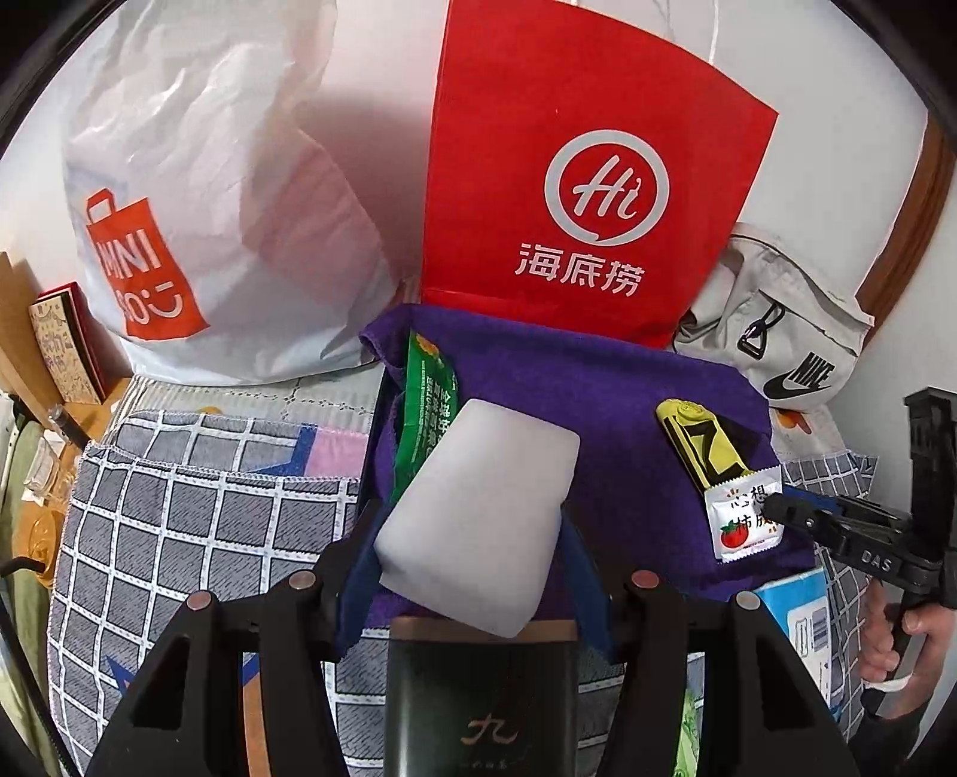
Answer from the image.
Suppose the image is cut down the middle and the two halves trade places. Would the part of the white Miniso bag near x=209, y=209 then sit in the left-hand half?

no

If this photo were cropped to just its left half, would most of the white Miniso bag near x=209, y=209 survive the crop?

yes

